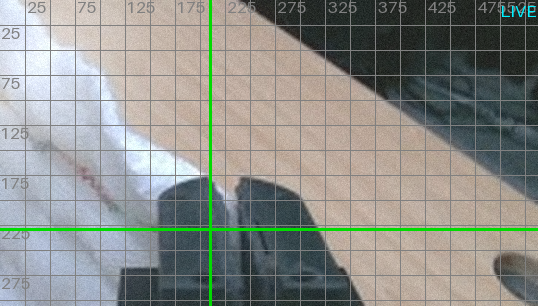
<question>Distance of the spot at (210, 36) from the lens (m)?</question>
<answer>0.59</answer>
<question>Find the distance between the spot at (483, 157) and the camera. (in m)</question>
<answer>1.92</answer>
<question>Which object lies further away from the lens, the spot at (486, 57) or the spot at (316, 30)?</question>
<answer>spot at (486, 57)</answer>
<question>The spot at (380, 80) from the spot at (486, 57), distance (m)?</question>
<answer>0.49</answer>
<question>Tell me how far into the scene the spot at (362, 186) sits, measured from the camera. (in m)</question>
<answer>0.48</answer>
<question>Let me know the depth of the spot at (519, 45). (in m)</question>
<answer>2.21</answer>
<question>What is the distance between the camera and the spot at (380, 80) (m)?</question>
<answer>2.00</answer>
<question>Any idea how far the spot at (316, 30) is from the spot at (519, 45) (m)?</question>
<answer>1.03</answer>
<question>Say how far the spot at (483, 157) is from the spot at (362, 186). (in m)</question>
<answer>1.53</answer>
